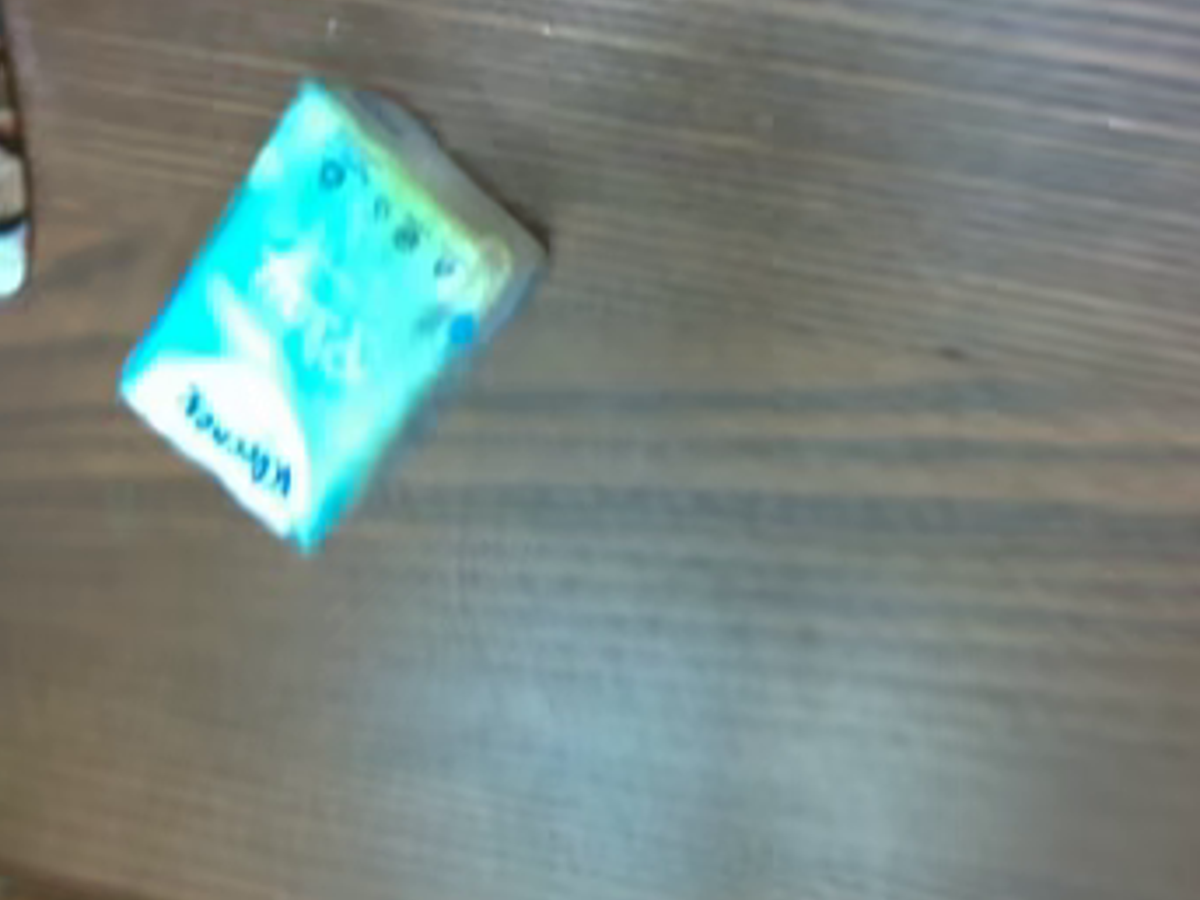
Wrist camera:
> Do you know how wide the teal Kleenex tissue pack is? Use cm. No need to be exact.
approximately 5 cm
> Before I go further, how long is the teal Kleenex tissue pack? Use cm. No need to be exact.
approximately 8 cm
